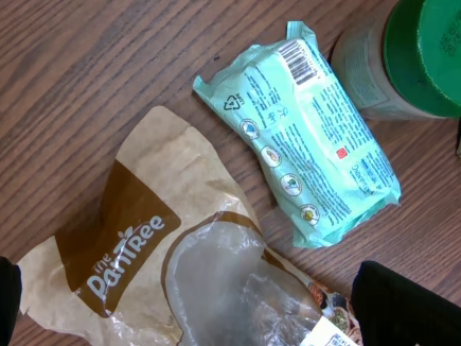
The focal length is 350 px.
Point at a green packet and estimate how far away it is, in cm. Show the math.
Position in the image: (278, 97)
Opposite edges: (247, 50), (351, 228)
Span in pixels = sqrt((351 - 247)^2 + (228 - 50)^2) = 206 px
Actual span ≈ 12.3 cm
Depth = focal length * actual span / span in pixels = 350 * 12.3 / 206 = 20.9 cm
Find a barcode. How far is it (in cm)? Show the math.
Position in the image: (303, 71)
Opposite edges: (288, 44), (308, 79)
Span in pixels = sqrt((308 - 288)^2 + (79 - 44)^2) = 40 px
Actual span ≈ 2.4 cm
Depth = focal length * actual span / span in pixels = 350 * 2.4 / 40 = 21.0 cm
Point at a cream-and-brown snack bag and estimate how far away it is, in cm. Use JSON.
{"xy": [172, 277], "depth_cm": 21.0}
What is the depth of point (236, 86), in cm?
19.7
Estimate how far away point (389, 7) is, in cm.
16.9
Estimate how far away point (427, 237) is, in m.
0.232
